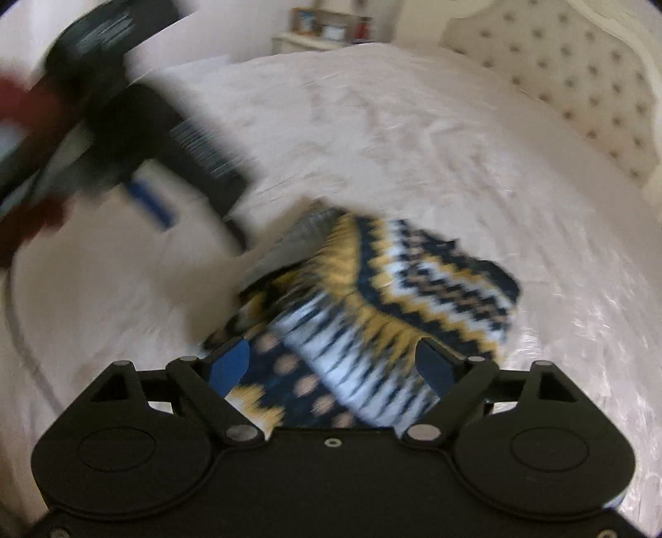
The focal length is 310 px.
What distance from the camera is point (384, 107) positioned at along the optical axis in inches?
22.95

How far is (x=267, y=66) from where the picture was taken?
62.3cm

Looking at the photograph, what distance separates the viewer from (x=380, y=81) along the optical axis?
2.314 ft

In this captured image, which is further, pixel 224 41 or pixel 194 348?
pixel 224 41

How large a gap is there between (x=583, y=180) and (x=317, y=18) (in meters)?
1.52

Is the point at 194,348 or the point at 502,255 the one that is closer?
the point at 194,348

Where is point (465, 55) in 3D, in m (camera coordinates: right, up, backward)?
(0.637, 1.083, -1.083)

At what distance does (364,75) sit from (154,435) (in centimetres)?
90.5

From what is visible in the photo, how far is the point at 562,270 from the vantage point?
383 millimetres

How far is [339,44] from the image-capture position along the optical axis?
49.91 inches

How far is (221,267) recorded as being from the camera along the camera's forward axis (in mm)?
269

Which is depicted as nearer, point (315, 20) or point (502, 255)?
point (502, 255)

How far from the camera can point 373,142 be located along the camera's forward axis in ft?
1.53

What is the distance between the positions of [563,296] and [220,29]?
5.190ft

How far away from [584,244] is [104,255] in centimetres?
77.1

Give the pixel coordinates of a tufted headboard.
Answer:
(579,83)

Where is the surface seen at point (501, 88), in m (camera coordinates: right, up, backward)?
(0.704, 0.798, -0.953)

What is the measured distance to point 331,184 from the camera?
369mm
